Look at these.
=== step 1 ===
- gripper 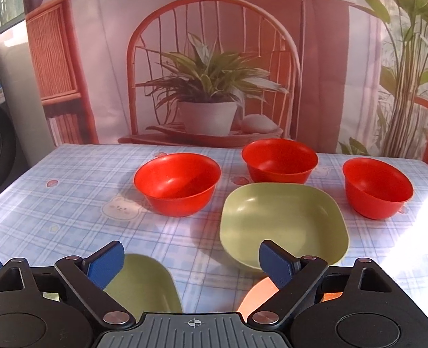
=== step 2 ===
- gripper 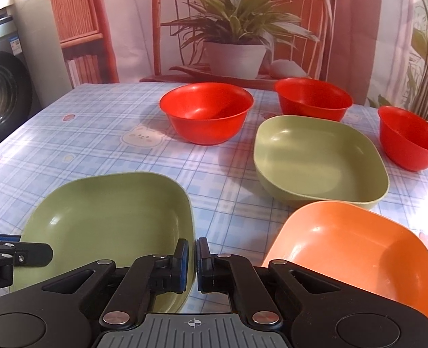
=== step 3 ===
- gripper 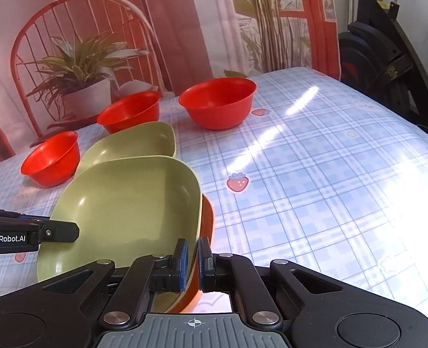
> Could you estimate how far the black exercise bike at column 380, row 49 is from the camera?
558 mm.
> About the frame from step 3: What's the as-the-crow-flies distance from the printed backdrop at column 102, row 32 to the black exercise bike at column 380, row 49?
769 mm.
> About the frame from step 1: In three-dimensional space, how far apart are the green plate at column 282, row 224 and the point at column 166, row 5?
521 mm.
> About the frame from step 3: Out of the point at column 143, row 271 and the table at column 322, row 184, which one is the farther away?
The table at column 322, row 184.
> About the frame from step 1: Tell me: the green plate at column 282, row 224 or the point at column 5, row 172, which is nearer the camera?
The green plate at column 282, row 224.
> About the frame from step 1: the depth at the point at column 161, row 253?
296 mm.
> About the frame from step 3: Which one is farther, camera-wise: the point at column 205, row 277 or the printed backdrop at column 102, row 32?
The printed backdrop at column 102, row 32.
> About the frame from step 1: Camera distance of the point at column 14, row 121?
1166 mm.
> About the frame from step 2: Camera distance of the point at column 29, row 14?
884 mm.
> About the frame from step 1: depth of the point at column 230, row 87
581 mm.
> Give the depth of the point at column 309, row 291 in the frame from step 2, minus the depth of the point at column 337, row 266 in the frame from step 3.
-118 mm.
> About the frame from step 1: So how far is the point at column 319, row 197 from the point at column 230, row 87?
362 mm.
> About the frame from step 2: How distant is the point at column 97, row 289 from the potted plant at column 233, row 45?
592 mm.
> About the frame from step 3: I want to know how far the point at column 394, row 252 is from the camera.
182 mm.
